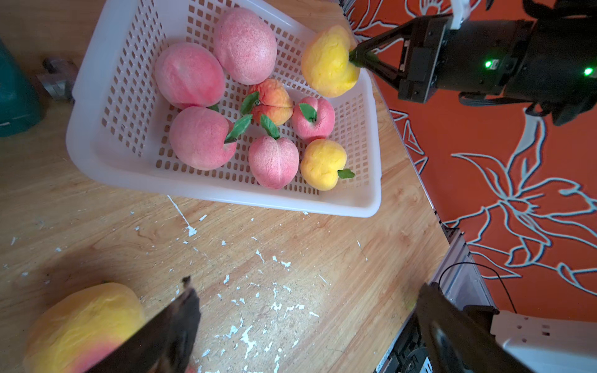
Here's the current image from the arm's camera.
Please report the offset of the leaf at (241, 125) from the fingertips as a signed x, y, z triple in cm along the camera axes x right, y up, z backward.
[-7.7, 11.7, -17.2]
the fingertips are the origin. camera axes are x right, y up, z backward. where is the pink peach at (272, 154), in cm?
[-3.9, 8.3, -18.2]
